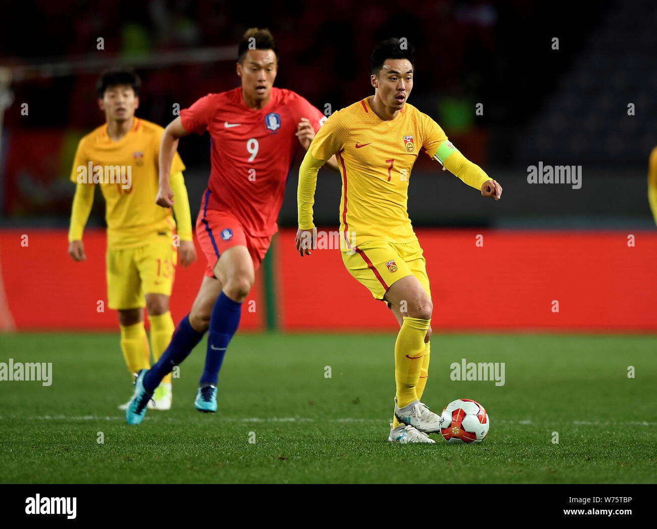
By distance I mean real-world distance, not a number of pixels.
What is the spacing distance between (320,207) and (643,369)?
1300cm

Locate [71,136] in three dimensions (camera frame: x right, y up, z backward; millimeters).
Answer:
(-4483, 2226, -34406)

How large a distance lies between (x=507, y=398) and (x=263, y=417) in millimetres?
2863

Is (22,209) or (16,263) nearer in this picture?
(16,263)

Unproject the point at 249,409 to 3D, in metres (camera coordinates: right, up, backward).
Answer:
(-0.56, -1.04, -14.16)

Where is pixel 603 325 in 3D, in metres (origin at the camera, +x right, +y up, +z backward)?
(3.72, -0.82, -26.72)

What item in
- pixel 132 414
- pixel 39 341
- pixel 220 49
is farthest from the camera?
pixel 220 49

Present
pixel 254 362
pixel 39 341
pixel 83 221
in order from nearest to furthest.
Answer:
pixel 83 221 < pixel 254 362 < pixel 39 341

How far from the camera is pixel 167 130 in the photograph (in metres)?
13.0

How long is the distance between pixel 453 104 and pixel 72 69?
7043 mm

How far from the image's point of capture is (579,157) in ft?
112

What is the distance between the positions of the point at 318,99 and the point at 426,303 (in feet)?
91.4

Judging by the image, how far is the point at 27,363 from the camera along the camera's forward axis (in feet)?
65.5

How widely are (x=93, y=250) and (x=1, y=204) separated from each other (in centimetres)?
708

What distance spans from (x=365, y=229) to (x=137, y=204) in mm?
3714

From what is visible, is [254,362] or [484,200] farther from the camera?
[484,200]

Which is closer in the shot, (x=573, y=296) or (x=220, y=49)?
(x=573, y=296)

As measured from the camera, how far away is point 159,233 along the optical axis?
1448 centimetres

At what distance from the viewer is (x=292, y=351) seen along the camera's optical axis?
2289 centimetres

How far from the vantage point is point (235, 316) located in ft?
40.7

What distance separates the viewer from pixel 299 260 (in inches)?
1080

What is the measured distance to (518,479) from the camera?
8.62 meters

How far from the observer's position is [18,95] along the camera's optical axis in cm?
3881
